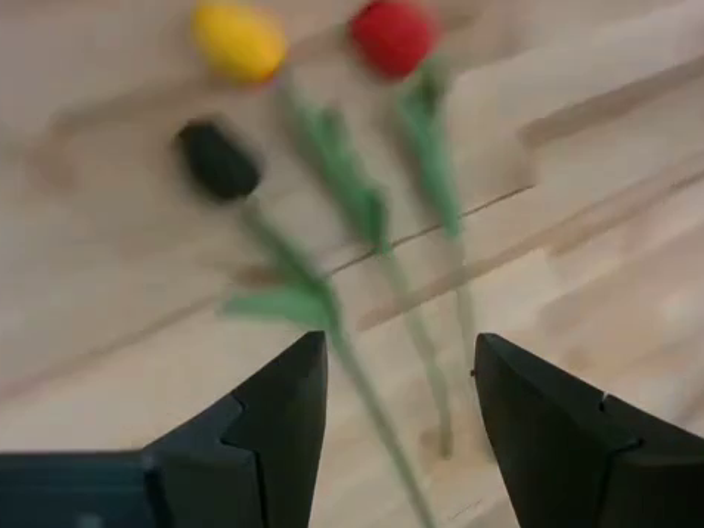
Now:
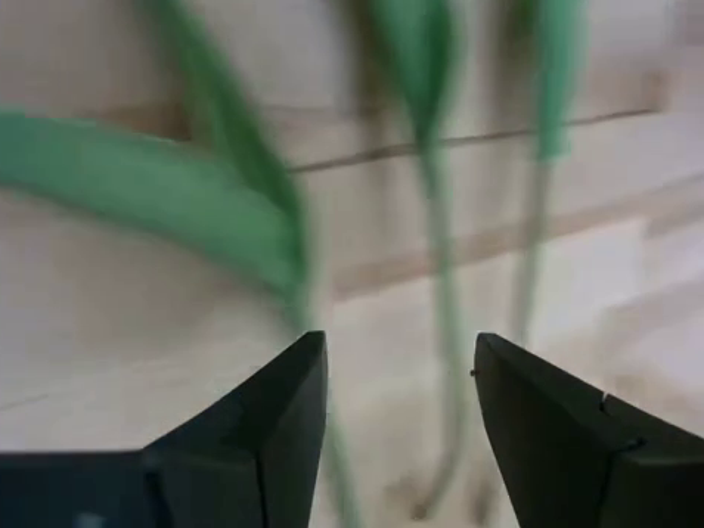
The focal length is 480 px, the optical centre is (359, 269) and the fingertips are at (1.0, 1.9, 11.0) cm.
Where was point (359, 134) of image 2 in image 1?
[353, 250]
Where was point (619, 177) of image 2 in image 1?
[515, 231]
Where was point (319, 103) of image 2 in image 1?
[331, 243]
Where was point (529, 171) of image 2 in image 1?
[447, 245]
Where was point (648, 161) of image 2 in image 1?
[535, 216]
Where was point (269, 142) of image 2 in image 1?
[311, 265]
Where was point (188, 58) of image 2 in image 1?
[265, 237]
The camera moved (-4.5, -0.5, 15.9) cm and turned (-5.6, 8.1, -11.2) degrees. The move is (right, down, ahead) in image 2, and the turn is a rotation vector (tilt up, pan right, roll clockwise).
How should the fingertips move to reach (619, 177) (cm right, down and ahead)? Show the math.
In image 1: (515, 231)
Lens distortion: small
Corrected for the turn = (515, 231) rotated by (5.6, -8.1, 11.2) degrees = (453, 210)
Shift in x = 453 - 619 = -166 px
Pixels from centre = 453 - 359 = 94 px
Depth = (focal length × move right - pixels from centre × move ahead) / shift = (480 × (-4.5) - 94 × 15.9) / (-166) = (-2160 - 1494.6) / (-166) = -3654.6 / (-166) = 22.0 cm
Right of the camera = (x - centre x) × depth / focal length = (619 - 359) × 22.0 / 480 = 11.9 cm
Down from the camera = (y - centre y) × depth / focal length = (177 - 269) × 22.0 / 480 = -4.2 cm
From the fingertips = (right, down, depth) - fingertips = (11.9, -4.2, 22.0) - (1.0, 1.9, 11.0) = (10.9, -6.1, 11.0) cm
If I closed now, would that point be between the fingertips? no
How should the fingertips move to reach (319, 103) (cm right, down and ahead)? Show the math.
In image 1: (331, 243)
Lens distortion: small
Corrected for the turn = (331, 243) rotated by (5.6, -8.1, 11.2) degrees = (272, 183)
Shift in y = 183 - 103 = 80 px
Pixels from centre = 183 - 269 = -86 px
Depth = (focal length × move down - pixels from centre × move ahead) / shift = (480 × (-0.5) - (-86) × 15.9) / 80 = (-240 - (-1367.4)) / 80 = 1127.4 / 80 = 14.1 cm
Right of the camera = (x - centre x) × depth / focal length = (319 - 359) × 14.1 / 480 = -1.2 cm
Down from the camera = (y - centre y) × depth / focal length = (103 - 269) × 14.1 / 480 = -4.9 cm
From the fingertips = (right, down, depth) - fingertips = (-1.2, -4.9, 14.1) - (1.0, 1.9, 11.0) = (-2.2, -6.8, 3.1) cm
If I closed now, would that point be between the fingertips? no
